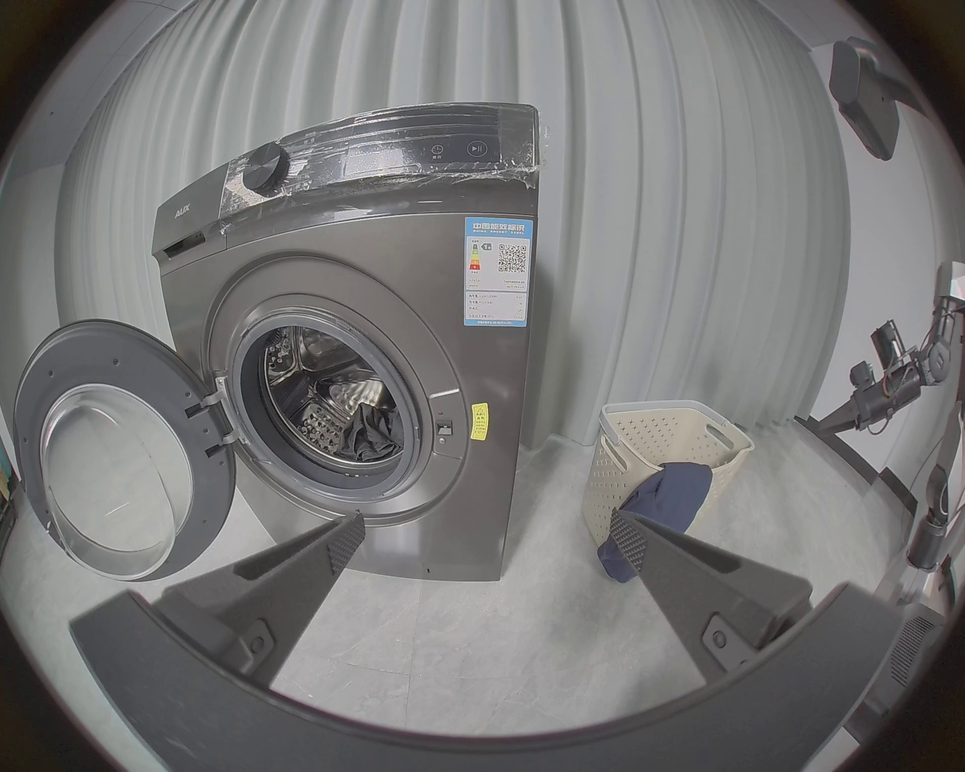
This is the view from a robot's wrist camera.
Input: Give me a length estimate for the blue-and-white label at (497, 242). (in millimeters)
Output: 108mm
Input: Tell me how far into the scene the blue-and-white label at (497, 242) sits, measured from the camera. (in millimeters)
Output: 233mm
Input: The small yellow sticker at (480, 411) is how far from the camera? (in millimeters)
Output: 316mm
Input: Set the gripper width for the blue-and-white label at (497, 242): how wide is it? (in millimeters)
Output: 64mm
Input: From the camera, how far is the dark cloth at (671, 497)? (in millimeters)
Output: 401mm
